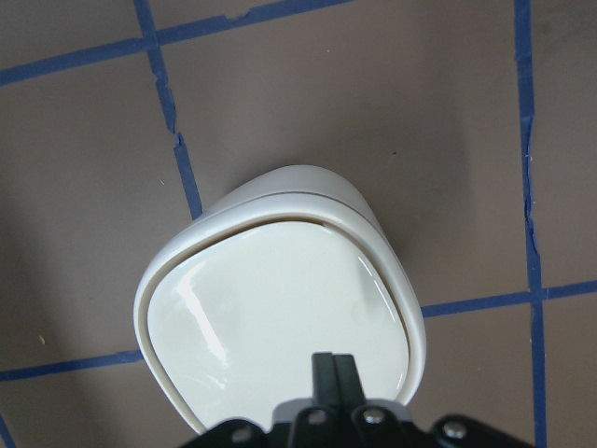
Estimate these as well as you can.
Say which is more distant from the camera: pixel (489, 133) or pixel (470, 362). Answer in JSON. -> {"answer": "pixel (470, 362)"}
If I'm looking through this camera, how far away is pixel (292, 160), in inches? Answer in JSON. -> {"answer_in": 12.3}
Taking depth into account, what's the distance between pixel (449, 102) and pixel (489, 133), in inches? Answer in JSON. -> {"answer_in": 1.4}
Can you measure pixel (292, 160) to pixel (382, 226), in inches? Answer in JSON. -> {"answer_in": 3.3}
